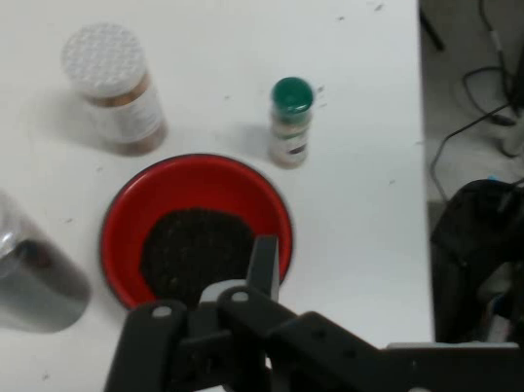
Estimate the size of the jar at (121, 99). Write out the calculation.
Actual size ≈ 12.6 cm
Opposite edges: (87, 25), (145, 152)
Size in the image = sqrt((145 - 87)^2 + (152 - 25)^2) = 140 px
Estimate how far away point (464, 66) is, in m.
1.300
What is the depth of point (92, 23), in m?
0.632
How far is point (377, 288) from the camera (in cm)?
52.8
